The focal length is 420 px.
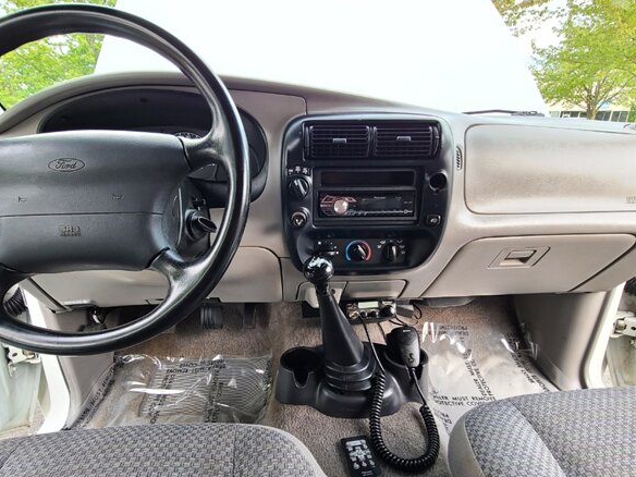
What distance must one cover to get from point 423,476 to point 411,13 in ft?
5.26

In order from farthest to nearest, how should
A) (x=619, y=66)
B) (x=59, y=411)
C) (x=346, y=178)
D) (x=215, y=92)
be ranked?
(x=619, y=66), (x=59, y=411), (x=346, y=178), (x=215, y=92)

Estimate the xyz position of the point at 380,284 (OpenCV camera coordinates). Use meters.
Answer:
(0.19, 0.15, 1.29)

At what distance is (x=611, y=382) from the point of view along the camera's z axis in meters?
1.72

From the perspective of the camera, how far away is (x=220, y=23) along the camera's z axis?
60.3 inches

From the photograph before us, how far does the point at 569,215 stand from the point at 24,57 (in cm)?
158

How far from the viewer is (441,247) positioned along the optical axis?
1145mm

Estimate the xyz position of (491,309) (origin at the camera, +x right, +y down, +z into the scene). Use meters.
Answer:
(0.77, 0.32, 1.87)

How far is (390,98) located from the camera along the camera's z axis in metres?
1.06

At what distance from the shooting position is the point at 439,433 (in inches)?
50.4

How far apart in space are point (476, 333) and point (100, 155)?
161cm

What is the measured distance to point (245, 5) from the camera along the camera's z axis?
1.57m

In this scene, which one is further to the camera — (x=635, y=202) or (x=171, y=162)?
(x=635, y=202)

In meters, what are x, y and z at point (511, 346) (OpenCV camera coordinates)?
(0.82, 0.46, 1.78)

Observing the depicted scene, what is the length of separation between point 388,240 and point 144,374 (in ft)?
3.63

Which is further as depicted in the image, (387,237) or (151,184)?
(387,237)

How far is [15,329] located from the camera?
0.66 meters

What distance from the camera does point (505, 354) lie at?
174 cm

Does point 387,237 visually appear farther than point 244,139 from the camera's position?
Yes

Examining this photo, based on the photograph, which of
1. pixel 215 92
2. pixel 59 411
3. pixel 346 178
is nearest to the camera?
pixel 215 92

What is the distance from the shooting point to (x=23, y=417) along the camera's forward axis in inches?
60.0

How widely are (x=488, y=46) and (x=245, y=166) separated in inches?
52.3

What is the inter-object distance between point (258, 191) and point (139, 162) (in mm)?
356
